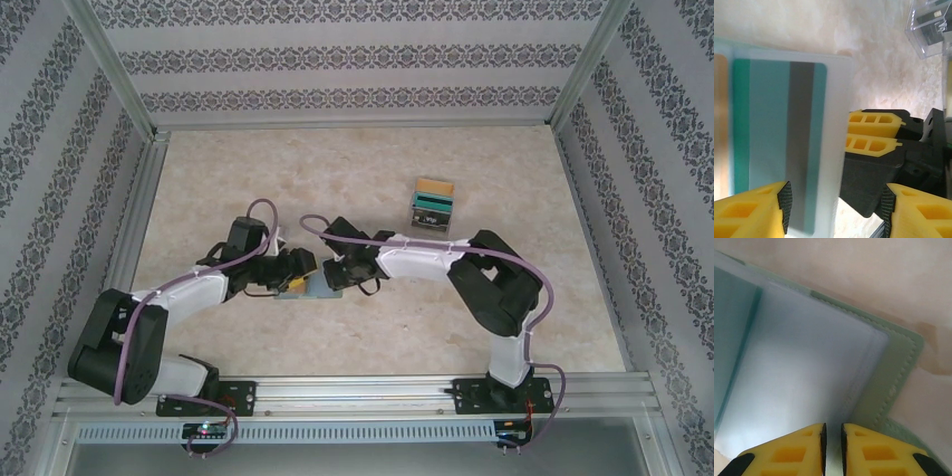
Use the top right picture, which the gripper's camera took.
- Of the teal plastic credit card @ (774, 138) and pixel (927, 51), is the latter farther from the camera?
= yes
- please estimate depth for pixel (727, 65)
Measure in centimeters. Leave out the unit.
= 10.0
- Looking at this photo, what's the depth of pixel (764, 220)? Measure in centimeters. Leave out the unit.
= 6.2
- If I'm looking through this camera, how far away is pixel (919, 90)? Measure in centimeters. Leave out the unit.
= 38.7
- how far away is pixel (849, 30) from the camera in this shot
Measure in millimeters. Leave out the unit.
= 178
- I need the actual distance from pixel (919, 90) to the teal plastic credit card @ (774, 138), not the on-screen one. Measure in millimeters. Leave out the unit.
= 356
